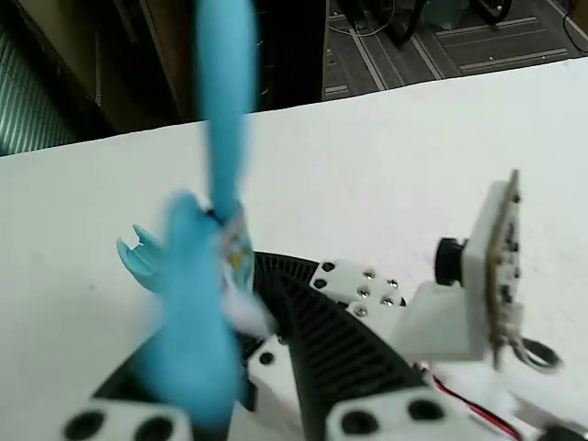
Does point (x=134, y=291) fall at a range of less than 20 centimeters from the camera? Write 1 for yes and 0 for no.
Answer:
0
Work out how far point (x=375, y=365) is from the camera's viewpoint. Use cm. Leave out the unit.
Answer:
8.6
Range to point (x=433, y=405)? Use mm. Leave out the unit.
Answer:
73
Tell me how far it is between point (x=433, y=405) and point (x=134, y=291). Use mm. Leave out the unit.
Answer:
447
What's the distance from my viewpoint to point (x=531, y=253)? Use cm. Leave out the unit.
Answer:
45.7
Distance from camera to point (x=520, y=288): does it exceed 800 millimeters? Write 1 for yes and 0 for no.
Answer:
0
